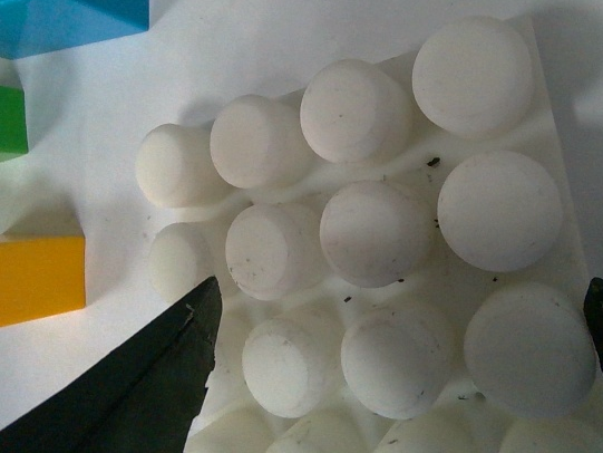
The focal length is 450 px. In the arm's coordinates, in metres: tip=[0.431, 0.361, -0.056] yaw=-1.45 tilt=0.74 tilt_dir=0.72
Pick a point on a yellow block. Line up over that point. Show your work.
Yellow block: at (40, 268)
Going straight down, the gripper lands at: (403, 286)
Gap right in the picture ≈ -0.160 m
Gap up in the picture ≈ -0.008 m, after correcting for the viewing angle (in raw pixels, the point is above the landing spot)
Picture right, in the arm's axes = (cos(yaw), sin(yaw)) = (cos(-1.45), sin(-1.45)) = (0.121, -0.993)
Picture up, in the arm's axes = (-sin(yaw), cos(yaw)) = (0.993, 0.121)
Move = gap right × picture right + gap up × picture up = -0.160 × (0.121, -0.993) + (-0.008) × (0.993, 0.121) = (-0.027, 0.158) m
Target = tip + move = (0.431, 0.361) + (-0.027, 0.158) = (0.404, 0.519) m
Length of the move = √((-0.027)² + 0.158²) = 0.160 m
Lined up before the move (within 0.02 m)? 0.160 ≥ 0.02, so no
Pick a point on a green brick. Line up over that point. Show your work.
Green brick: at (13, 129)
Going straight down, the gripper lands at: (403, 286)
Gap right in the picture ≈ -0.203 m
Gap up in the picture ≈ 0.055 m
Picture right, in the arm's axes = (cos(yaw), sin(yaw)) = (cos(-1.45), sin(-1.45)) = (0.121, -0.993)
Picture up, in the arm's axes = (-sin(yaw), cos(yaw)) = (0.993, 0.121)
Move = gap right × picture right + gap up × picture up = -0.203 × (0.121, -0.993) + 0.055 × (0.993, 0.121) = (0.030, 0.208) m
Target = tip + move = (0.431, 0.361) + (0.030, 0.208) = (0.461, 0.569) m
Length of the move = √(0.030² + 0.208²) = 0.210 m
Lined up before the move (within 0.02 m)? 0.210 ≥ 0.02, so no
